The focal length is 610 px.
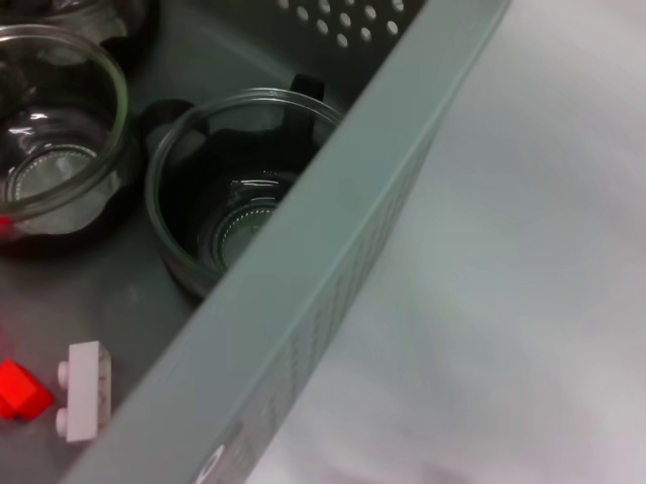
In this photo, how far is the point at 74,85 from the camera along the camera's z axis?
0.229 metres

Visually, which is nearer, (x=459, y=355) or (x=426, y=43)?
(x=426, y=43)

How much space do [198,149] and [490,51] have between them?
153 millimetres

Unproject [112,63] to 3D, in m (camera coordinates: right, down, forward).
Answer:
(-0.070, -0.063, 0.212)

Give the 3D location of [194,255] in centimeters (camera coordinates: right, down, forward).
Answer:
(-4.4, 0.3, 22.0)

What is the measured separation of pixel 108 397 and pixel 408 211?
132 millimetres

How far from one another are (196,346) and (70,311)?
17.7cm

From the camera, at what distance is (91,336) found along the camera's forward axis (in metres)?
0.222

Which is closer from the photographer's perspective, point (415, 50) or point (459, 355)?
point (415, 50)

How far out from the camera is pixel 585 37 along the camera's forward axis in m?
0.295

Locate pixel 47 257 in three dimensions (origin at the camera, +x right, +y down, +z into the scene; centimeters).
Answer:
(-9.4, 0.4, 21.8)

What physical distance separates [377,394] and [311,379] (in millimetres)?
24

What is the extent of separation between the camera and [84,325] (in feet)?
0.732

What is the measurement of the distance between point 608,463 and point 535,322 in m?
0.053

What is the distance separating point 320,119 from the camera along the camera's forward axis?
0.215m

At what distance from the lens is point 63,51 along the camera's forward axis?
0.218 meters

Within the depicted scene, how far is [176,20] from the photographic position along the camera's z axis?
0.279 m

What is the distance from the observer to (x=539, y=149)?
0.875 ft

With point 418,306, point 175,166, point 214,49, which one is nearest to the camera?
point 175,166

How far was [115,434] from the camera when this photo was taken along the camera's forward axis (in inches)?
2.42

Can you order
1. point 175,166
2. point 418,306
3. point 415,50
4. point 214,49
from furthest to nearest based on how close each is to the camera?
point 214,49, point 418,306, point 175,166, point 415,50

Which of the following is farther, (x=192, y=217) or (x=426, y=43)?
(x=192, y=217)
